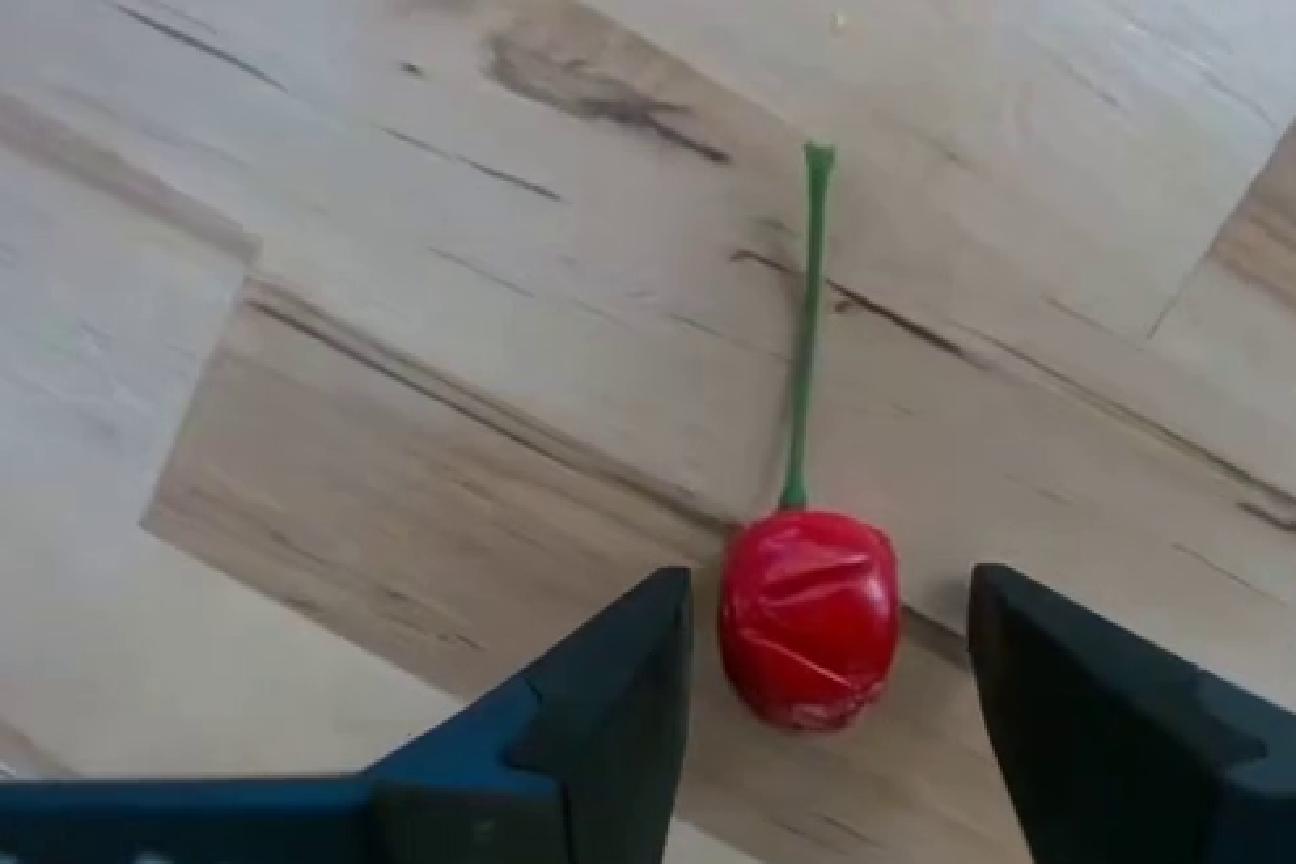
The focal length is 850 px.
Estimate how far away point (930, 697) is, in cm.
11.5
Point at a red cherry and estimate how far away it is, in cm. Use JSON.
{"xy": [807, 619], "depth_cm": 10.0}
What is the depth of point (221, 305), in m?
0.108
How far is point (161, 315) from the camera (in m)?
0.108
